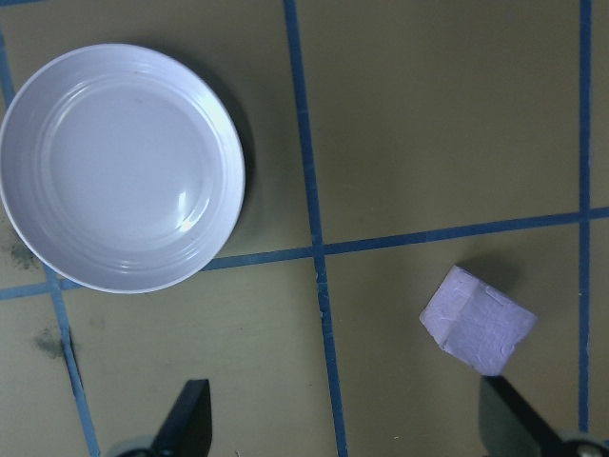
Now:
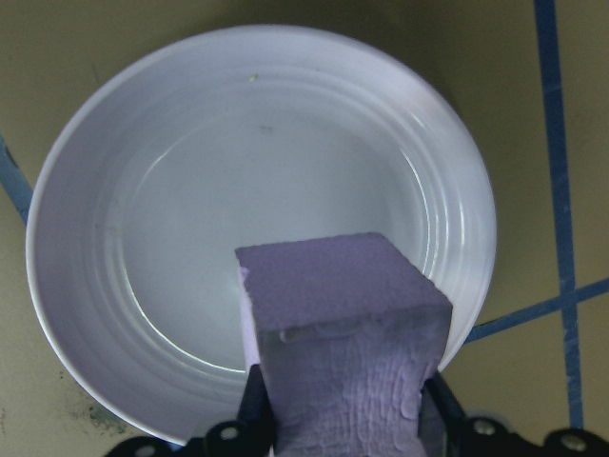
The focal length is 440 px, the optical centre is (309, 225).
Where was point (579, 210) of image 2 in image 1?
[323, 190]
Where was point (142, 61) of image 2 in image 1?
[75, 52]
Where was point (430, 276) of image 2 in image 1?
[219, 205]
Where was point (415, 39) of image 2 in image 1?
[223, 72]
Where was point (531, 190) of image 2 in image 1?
[290, 170]
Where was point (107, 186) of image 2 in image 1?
[50, 111]
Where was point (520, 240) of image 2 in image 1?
[284, 201]
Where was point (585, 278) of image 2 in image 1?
[329, 238]
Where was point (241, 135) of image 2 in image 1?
[124, 101]
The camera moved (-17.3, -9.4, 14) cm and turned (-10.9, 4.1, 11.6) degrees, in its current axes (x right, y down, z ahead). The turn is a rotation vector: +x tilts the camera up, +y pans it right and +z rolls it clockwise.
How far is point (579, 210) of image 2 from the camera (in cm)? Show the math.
Same point in image 1: (323, 190)
Lens distortion: small
With the camera's turn undone = (323, 190) rotated by (10.9, -4.1, -11.6) degrees = (275, 105)
Shift in x = 275 − 579 = -304 px
Pixels from centre = 275 − 309 = -34 px
Depth = (focal length × move right − pixels from centre × move ahead) / shift = (440 × (-17.3) − (-34) × 14) / (-304) = (-7612 − (-476)) / (-304) = -7136 / (-304) = 23.5 cm
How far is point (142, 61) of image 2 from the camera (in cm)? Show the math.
Same point in image 1: (75, 52)
Lens distortion: small
With the camera's turn undone = (75, 52) rotated by (10.9, -4.1, -11.6) degrees = (-35, -1)
Shift in x = -35 − 142 = -177 px
Pixels from centre = -35 − 309 = -344 px
Depth = (focal length × move right − pixels from centre × move ahead) / shift = (440 × (-17.3) − (-344) × 14) / (-177) = (-7612 − (-4816)) / (-177) = -2796 / (-177) = 15.8 cm
